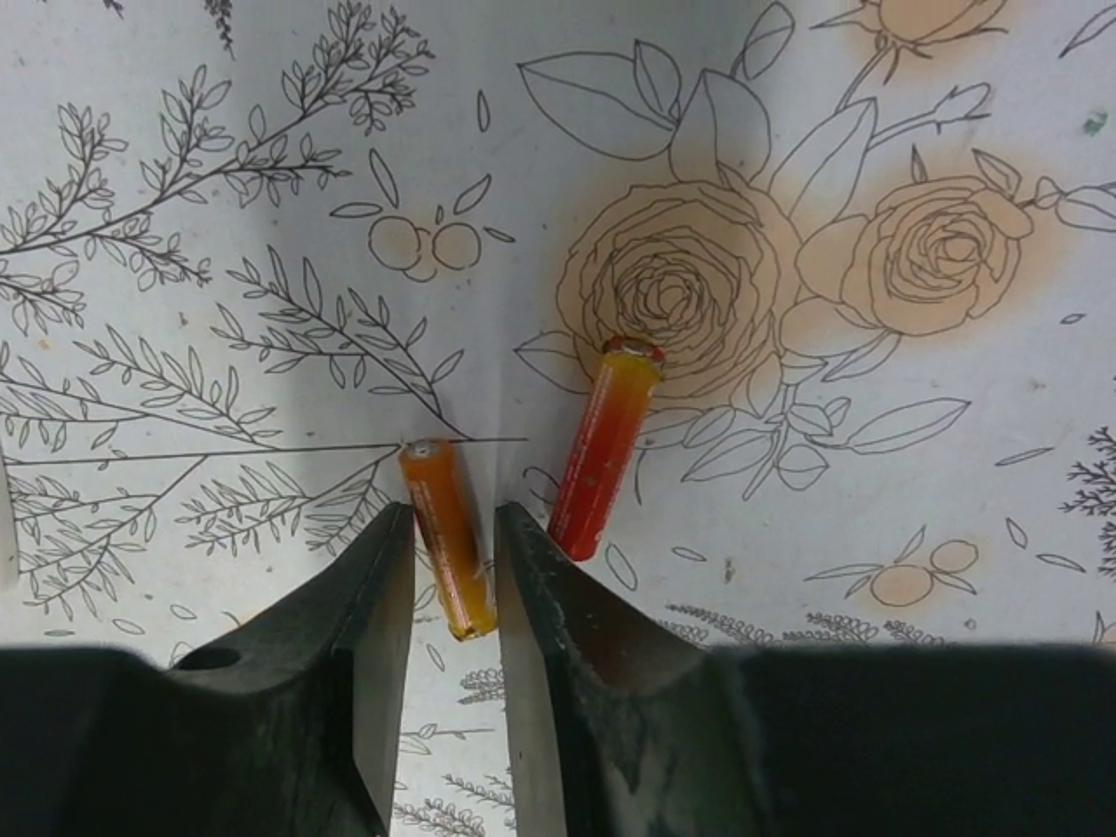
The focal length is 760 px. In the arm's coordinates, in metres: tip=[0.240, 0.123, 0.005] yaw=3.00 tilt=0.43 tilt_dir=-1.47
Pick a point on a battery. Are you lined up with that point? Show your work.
Battery: at (426, 457)
Going straight down, the gripper lands at: (452, 519)
Offset right in the picture ≈ -0.005 m
Offset up in the picture ≈ 0.014 m
Picture right, in the arm's axes = (cos(yaw), sin(yaw)) = (cos(3.00), sin(3.00)) = (-0.990, 0.141)
Picture up, in the arm's axes = (-sin(yaw), cos(yaw)) = (-0.141, -0.990)
Move = offset right × picture right + offset up × picture up = -0.005 × (-0.990, 0.141) + 0.014 × (-0.141, -0.990) = (0.003, -0.015) m
Target = tip + move = (0.240, 0.123) + (0.003, -0.015) = (0.243, 0.108) m
Length of the move = √(0.003² + (-0.015)²) = 0.015 m
Lined up (within 0.02 m)? 0.015 < 0.02, so yes
